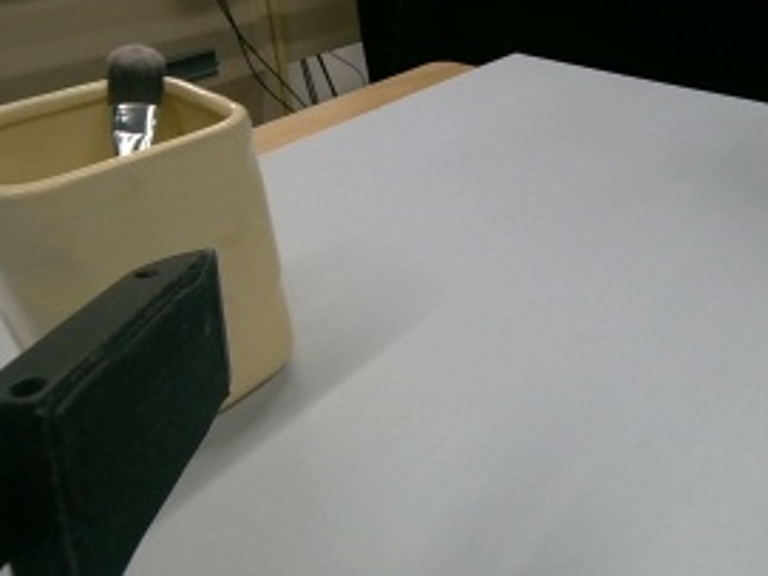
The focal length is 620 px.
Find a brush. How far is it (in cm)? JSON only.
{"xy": [137, 61], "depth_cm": 22.6}
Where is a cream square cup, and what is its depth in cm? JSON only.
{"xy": [69, 214], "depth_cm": 16.3}
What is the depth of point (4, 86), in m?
1.208
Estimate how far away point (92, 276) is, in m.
0.175
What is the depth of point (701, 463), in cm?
20.8
